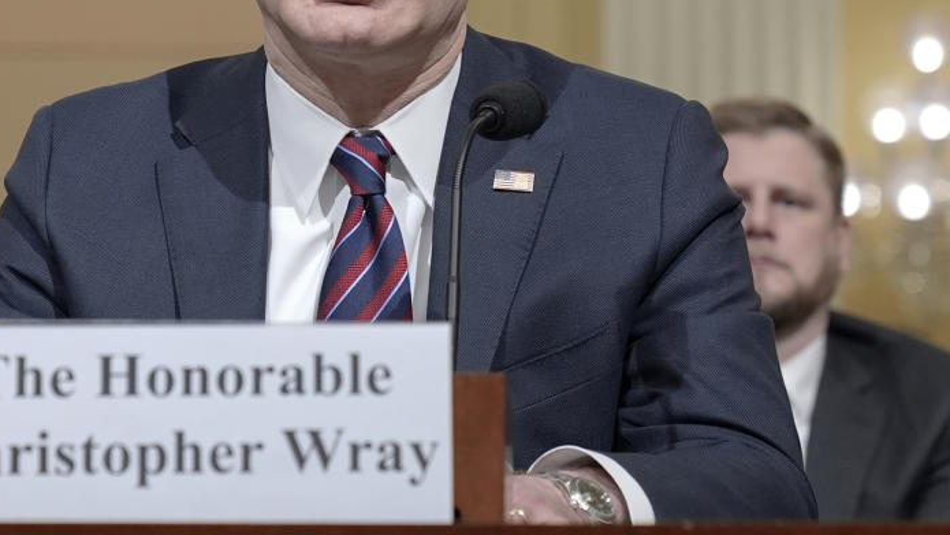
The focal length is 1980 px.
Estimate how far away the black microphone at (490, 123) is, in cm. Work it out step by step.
Edge pixels: (545, 100), (452, 357)
Physical span parallel to the image plane ≈ 29.0 cm
Span in pixels = √((545 − 452)² + (357 − 100)²) = 273 px
Distance = focal length × physical span / span in pixels = 1980 × 29.0 / 273 = 210.3 cm
